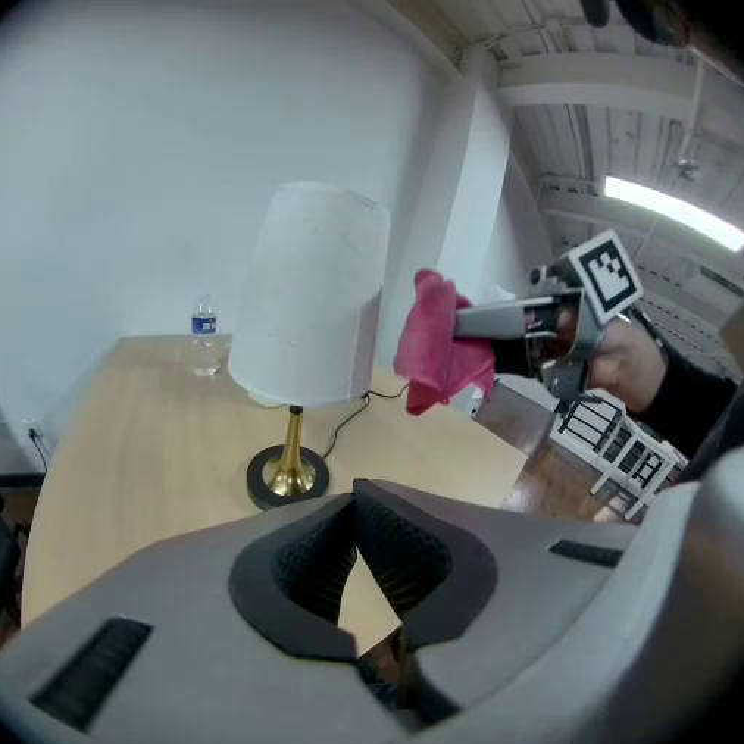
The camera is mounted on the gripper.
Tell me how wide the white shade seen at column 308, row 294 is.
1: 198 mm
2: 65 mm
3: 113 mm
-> 3: 113 mm
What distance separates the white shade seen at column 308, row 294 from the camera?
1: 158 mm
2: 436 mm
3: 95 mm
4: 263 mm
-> 1: 158 mm
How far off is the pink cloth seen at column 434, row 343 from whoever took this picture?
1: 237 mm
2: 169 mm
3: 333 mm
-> 2: 169 mm
